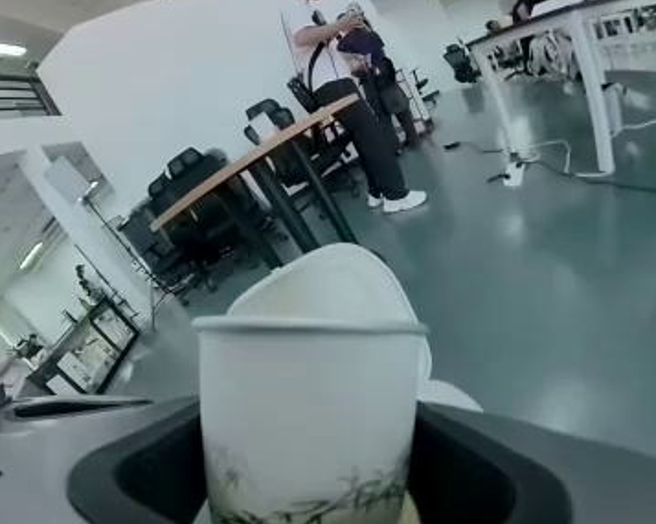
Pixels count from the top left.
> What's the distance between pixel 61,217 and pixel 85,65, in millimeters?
1908mm
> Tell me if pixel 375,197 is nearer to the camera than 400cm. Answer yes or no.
yes
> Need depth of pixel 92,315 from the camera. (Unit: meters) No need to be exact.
2.10m
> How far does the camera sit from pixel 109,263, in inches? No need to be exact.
98in
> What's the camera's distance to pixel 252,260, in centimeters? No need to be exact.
235cm
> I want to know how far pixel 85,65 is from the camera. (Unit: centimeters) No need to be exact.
222cm
